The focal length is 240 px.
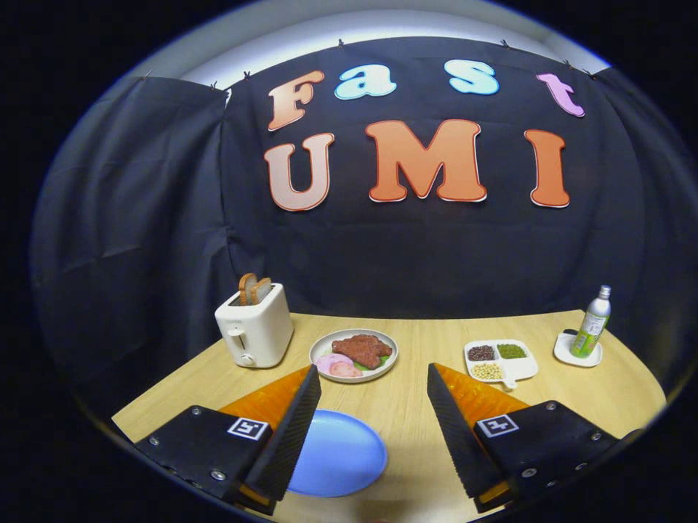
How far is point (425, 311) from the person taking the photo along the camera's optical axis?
2.462 ft

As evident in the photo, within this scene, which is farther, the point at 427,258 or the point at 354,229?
the point at 354,229

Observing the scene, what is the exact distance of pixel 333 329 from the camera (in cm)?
67.3

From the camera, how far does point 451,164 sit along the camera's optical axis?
1.960 feet

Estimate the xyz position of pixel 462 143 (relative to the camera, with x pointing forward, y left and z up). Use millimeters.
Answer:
(563, -322, 408)

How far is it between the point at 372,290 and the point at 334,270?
6.10 inches

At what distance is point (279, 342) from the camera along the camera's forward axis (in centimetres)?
53.4

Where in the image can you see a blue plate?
[339,455]

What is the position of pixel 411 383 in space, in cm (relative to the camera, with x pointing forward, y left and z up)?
(40.3, -11.8, -27.7)

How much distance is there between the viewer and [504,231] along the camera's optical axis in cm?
59.3

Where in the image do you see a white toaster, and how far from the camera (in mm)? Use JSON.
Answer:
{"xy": [254, 325], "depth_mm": 457}

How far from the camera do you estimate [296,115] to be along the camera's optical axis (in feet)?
2.344

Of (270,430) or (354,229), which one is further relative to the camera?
(354,229)

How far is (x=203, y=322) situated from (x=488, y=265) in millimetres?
1105

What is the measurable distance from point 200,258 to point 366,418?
88.4cm

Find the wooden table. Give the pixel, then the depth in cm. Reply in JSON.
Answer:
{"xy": [411, 407], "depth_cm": 33.5}

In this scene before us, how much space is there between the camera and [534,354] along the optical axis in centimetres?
38.2

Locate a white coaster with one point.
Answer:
(587, 362)

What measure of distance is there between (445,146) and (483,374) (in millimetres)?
689

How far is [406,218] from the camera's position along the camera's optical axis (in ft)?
2.278

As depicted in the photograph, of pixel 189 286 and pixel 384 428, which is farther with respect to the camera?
pixel 189 286
